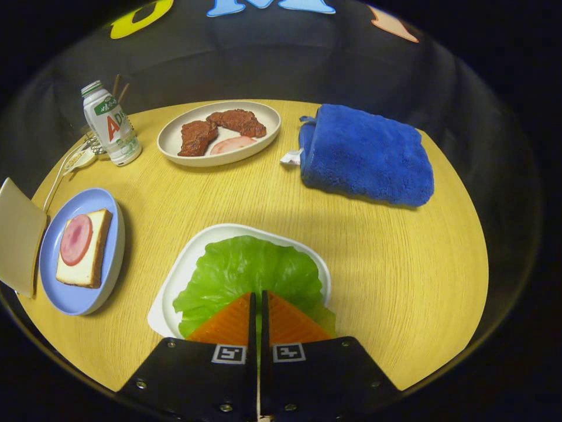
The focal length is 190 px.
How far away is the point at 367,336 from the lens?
122 millimetres

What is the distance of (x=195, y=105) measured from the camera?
40.5 cm

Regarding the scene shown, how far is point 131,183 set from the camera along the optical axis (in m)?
0.224

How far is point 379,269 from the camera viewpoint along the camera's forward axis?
16.4 cm

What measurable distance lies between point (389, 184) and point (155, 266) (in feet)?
0.899

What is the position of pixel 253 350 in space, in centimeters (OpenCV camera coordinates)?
(-1.0, 7.5, 6.4)

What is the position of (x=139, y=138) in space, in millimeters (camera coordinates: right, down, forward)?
(-317, -198, 310)

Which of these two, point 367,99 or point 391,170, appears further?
point 367,99

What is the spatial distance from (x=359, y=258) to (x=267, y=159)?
0.185 m

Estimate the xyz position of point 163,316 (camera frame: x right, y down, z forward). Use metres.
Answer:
(-0.098, 0.106, 0.114)

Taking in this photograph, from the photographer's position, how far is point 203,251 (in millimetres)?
165

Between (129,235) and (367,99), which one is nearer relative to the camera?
(129,235)

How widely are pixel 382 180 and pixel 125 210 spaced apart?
329 millimetres

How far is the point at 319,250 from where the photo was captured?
177 millimetres

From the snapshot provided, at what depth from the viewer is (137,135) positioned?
1.044 ft

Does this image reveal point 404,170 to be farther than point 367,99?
No

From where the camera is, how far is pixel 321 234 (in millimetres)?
188

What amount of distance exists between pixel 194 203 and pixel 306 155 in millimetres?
152

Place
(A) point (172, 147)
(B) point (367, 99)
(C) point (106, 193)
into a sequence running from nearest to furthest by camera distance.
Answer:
(C) point (106, 193), (A) point (172, 147), (B) point (367, 99)

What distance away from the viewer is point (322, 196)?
218 millimetres

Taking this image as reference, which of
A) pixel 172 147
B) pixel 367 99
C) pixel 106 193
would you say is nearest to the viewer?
pixel 106 193

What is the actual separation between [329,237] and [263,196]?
0.091 meters

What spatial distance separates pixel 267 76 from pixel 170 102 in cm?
33.1
